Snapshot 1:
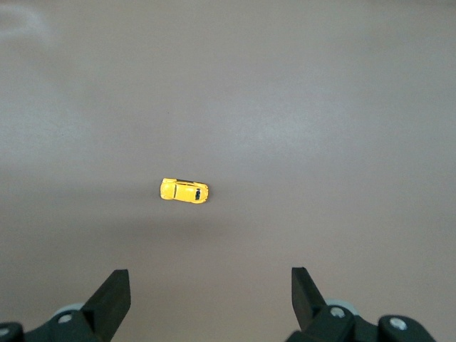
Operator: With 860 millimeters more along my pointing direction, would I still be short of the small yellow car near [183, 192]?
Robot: Nope
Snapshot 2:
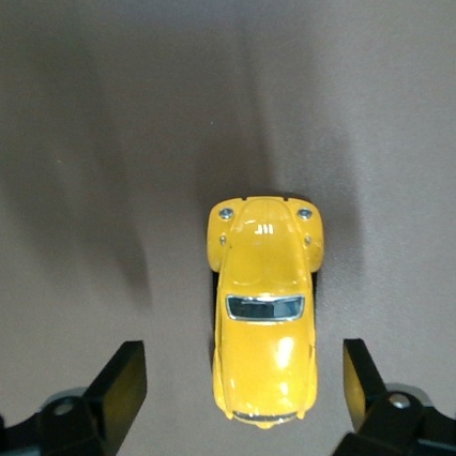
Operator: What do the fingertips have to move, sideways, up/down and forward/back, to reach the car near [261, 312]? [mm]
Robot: Right: 7 millimeters, then up: 22 millimeters, then back: 16 millimeters
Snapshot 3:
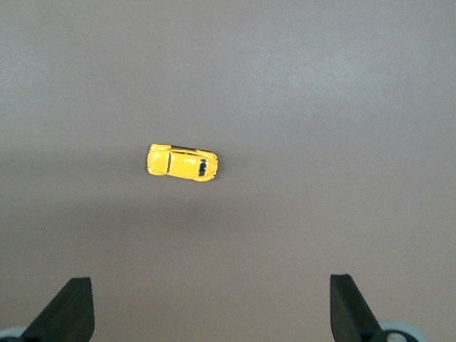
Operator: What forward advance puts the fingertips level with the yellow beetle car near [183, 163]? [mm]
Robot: 415 millimeters
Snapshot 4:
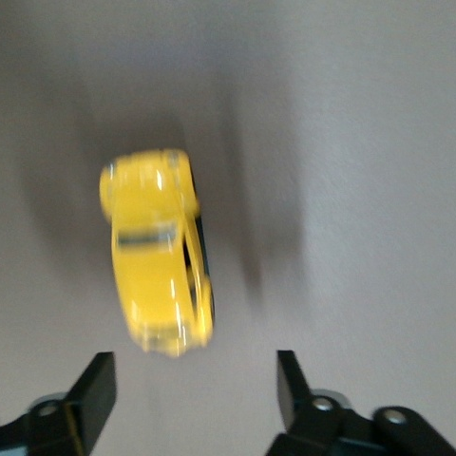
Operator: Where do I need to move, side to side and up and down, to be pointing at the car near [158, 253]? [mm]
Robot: Left: 15 millimeters, then up: 51 millimeters
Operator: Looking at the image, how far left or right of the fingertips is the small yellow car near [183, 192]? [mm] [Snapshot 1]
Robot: Left: 82 millimeters
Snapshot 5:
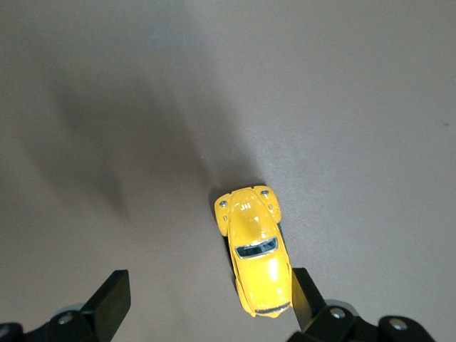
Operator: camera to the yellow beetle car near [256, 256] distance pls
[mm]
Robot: 179 millimeters
